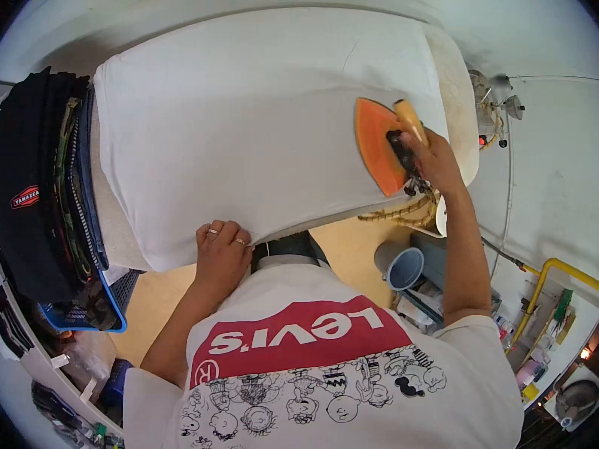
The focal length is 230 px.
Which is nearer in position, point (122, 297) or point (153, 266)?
point (153, 266)

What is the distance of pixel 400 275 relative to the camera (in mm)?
1300

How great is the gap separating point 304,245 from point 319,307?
0.405 m

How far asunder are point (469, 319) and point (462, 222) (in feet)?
0.482

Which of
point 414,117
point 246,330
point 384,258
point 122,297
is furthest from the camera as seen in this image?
point 384,258

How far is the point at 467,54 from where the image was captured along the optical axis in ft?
1.937

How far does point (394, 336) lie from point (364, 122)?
0.352 m

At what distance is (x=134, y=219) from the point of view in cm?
34.2

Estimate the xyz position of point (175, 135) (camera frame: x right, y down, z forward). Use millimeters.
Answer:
(-208, -148, 324)

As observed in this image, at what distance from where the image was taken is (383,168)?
0.412 meters

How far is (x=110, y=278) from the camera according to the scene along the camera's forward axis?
50.1 centimetres

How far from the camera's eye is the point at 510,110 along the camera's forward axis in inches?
21.70

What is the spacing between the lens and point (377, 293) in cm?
154.1

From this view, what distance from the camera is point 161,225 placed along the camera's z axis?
0.357 m

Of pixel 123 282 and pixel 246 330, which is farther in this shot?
pixel 123 282

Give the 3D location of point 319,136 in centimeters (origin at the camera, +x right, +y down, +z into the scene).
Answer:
(3.4, -15.4, 38.2)

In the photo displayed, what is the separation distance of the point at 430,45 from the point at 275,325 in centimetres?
66.4

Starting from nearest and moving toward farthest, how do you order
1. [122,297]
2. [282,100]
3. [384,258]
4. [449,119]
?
[282,100], [449,119], [122,297], [384,258]

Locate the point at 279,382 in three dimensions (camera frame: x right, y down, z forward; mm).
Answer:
(-17, 128, 153)

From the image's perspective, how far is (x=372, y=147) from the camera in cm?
39.4

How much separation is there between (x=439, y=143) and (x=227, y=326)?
15.53 inches

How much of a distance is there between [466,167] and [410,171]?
0.828 ft

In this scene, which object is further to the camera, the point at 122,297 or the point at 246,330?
the point at 122,297
